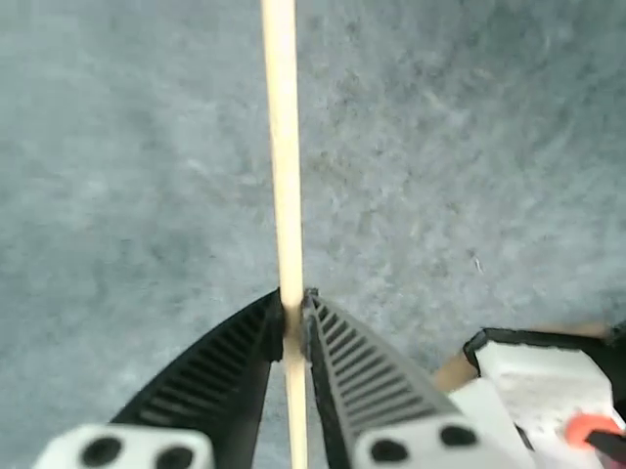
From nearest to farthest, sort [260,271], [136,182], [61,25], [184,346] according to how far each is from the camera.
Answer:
[61,25] < [136,182] < [260,271] < [184,346]

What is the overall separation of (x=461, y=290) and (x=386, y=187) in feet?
0.20

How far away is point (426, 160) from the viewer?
0.15m

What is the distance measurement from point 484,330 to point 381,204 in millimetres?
82

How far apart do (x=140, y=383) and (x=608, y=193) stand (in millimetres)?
216

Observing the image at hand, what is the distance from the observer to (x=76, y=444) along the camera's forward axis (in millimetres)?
73

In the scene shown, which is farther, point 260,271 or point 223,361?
point 260,271

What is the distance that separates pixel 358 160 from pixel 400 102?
0.078 feet

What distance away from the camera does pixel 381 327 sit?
0.644 feet

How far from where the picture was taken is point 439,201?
0.16m

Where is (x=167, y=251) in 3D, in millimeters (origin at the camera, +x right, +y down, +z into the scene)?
(-57, 7, 174)

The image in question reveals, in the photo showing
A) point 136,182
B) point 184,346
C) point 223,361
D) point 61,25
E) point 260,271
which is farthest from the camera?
point 184,346

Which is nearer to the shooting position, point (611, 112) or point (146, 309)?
point (611, 112)

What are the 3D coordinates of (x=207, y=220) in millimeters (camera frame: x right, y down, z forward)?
(-39, -5, 167)

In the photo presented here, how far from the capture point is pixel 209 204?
0.16m

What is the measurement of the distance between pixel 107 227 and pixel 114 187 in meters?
0.02

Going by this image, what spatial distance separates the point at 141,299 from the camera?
187 millimetres

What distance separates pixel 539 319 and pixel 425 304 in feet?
0.17

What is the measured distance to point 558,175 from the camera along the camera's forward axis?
15.9cm

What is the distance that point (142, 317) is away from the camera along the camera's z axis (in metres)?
0.19

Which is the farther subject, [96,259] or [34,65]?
[96,259]

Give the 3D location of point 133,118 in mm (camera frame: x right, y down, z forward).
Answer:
(-59, -38, 146)

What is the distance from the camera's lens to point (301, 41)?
13.4 centimetres
